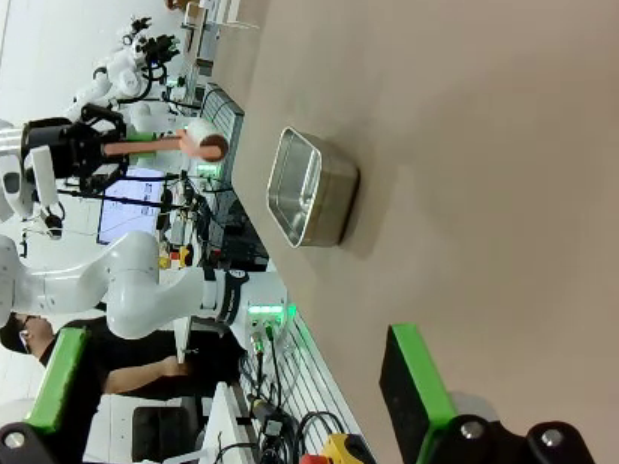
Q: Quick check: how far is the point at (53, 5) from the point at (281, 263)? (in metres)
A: Approx. 3.282 metres.
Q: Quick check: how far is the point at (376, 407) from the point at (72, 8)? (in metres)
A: Approx. 3.621 metres.
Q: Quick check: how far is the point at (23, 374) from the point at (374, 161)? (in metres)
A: Approx. 3.260 metres.
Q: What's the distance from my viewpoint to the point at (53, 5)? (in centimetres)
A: Approx. 320.3 centimetres.
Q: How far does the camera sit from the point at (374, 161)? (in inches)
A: Approx. 24.9 inches.
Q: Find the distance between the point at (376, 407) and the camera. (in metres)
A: Approx. 0.546 metres.
